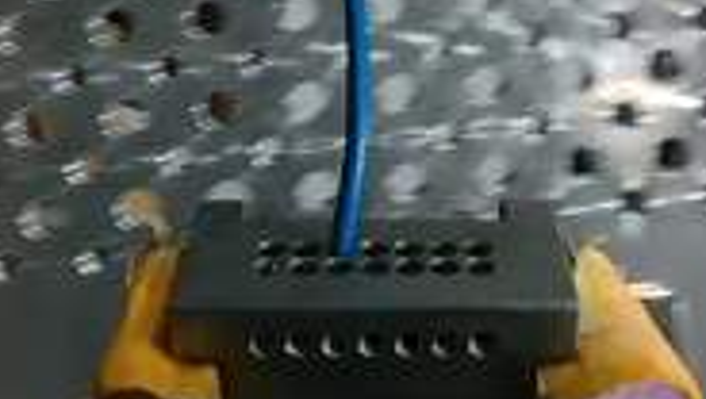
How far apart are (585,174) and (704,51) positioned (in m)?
0.038

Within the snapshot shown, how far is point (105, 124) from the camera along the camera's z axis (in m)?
0.249

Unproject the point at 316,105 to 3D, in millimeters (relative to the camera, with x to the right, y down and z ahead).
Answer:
(-8, -21, 252)

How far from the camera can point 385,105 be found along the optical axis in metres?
0.253

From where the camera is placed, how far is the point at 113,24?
24.8 cm

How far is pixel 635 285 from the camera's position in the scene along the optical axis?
0.263 metres

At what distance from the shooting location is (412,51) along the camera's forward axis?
252 millimetres

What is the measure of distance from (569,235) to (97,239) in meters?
0.105

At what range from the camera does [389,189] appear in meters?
0.256

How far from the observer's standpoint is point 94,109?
0.813ft

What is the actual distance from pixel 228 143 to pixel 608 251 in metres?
0.089

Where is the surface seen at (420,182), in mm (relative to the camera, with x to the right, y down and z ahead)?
(15, -4, 256)

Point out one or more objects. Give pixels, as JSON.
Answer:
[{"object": "connector", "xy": [377, 293]}]

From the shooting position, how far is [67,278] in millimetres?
252
